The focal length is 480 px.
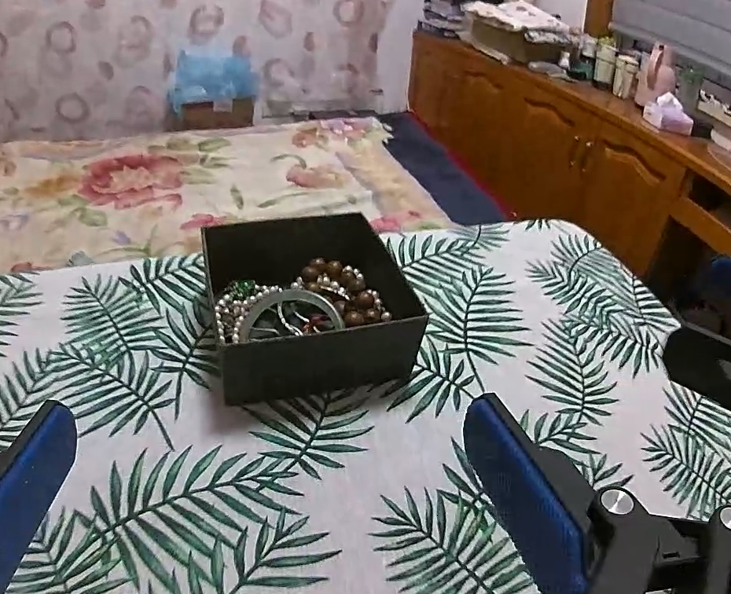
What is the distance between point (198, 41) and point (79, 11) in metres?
0.543

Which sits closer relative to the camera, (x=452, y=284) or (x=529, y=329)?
(x=529, y=329)

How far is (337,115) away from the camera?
7.113ft

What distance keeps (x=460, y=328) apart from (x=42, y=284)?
35.1 centimetres

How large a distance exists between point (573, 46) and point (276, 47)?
128.1 centimetres

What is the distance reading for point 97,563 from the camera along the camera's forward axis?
0.195 meters

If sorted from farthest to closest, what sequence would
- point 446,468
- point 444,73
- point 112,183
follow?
point 444,73, point 112,183, point 446,468

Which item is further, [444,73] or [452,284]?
[444,73]

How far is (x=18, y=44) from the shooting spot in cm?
139.9

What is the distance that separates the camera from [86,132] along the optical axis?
1772mm

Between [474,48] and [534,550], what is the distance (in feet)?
6.923

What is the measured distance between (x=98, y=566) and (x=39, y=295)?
0.797 ft

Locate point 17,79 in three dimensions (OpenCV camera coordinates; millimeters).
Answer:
(-1423, -916, 1485)

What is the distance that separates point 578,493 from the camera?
0.264 feet

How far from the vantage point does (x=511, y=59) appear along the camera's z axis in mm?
1659

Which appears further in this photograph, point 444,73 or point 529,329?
point 444,73

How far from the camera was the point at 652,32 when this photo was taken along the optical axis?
146.2cm

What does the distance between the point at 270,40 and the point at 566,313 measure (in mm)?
1960

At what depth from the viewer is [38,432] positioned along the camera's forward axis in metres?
0.083

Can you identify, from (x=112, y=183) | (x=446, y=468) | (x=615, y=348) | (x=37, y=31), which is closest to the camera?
(x=446, y=468)

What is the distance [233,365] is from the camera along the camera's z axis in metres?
0.267

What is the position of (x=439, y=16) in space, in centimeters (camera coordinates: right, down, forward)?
(40.6, -129.9, 199.8)

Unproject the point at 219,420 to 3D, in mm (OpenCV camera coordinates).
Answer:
(-88, 78, 282)
